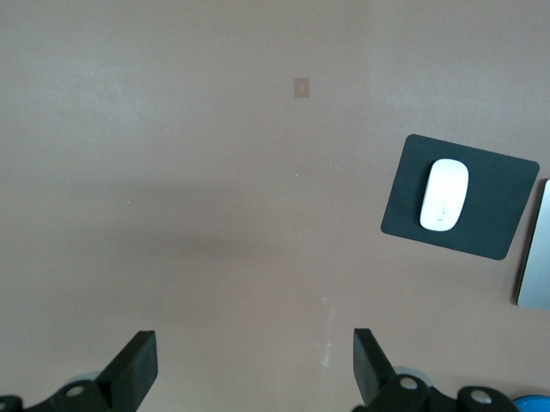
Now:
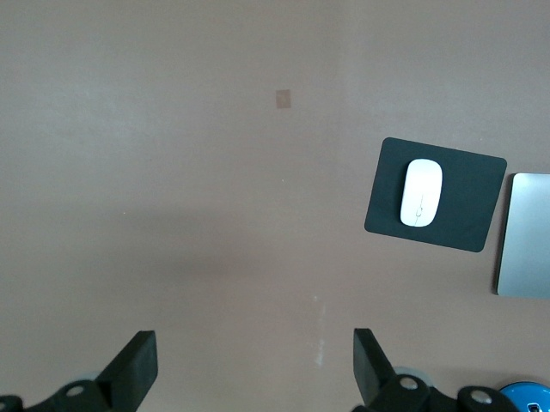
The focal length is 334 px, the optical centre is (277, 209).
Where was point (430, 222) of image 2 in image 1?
[451, 227]
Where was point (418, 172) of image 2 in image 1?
[442, 173]
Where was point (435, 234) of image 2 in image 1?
[455, 239]
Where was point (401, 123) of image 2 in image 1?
[428, 119]
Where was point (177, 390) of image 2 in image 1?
[179, 383]
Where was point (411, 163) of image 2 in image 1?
[435, 163]
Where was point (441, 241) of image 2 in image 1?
[461, 247]
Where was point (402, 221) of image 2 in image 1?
[422, 224]
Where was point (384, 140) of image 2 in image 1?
[408, 137]
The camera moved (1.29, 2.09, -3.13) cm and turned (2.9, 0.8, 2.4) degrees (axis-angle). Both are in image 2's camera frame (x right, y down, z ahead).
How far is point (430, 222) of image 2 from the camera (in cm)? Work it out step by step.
Match in image 1: (451, 227)
Lens distortion: small
Corrected for the turn = (451, 227) rotated by (-2.9, -0.8, -2.4) degrees = (447, 237)
Parallax in x = 447 - 430 = 17 px
Pixels from centre = 447 - 277 = 170 px
Depth = (focal length * move right - pixels from centre * move ahead) / parallax = (334 * 1.29 - 170 * (-3.13)) / 17 = (430.86 - (-532.1)) / 17 = 962.96 / 17 = 56.6 cm
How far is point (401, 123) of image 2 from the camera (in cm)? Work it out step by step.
Match in image 1: (428, 119)
Lens distortion: small
Corrected for the turn = (428, 119) rotated by (-2.9, -0.8, -2.4) degrees = (417, 131)
Parallax in x = 417 - 401 = 16 px
Pixels from centre = 417 - 277 = 140 px
Depth = (focal length * move right - pixels from centre * move ahead) / parallax = (334 * 1.29 - 140 * (-3.13)) / 16 = (430.86 - (-438.2)) / 16 = 869.06 / 16 = 54.3 cm
